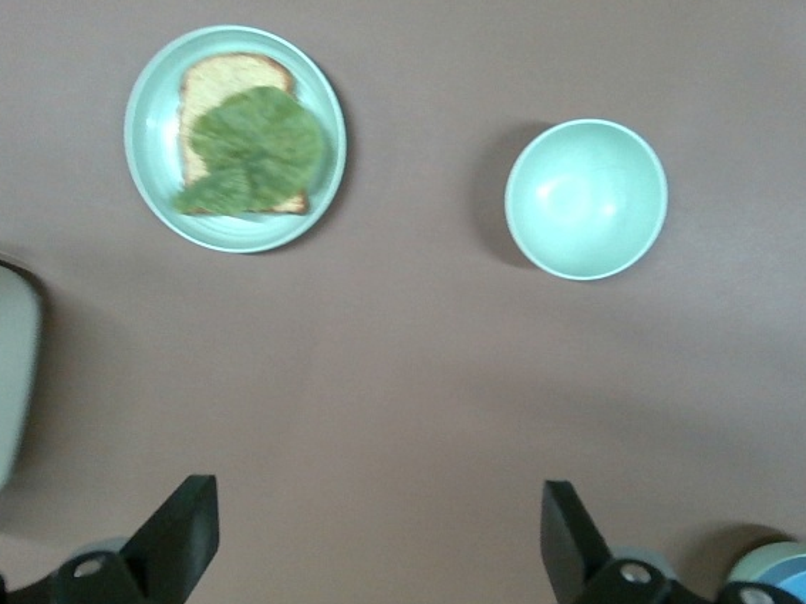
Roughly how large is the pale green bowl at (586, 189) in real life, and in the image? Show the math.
Physical size ~ 13.6 cm
Opposite edges: (505, 199), (667, 199)
Apparent size = 667 - 505 = 162 px
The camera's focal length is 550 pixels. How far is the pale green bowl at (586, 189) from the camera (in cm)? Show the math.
Depth = focal length * physical size / apparent size = 550 * 13.6 / 162 = 46.2 cm
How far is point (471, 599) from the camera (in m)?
0.586
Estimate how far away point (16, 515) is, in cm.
58.6
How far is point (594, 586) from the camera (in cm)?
10.2
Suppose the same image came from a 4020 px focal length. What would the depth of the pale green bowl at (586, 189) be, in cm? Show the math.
Depth = focal length * physical size / apparent size = 4020 * 13.6 / 162 = 337.5 cm
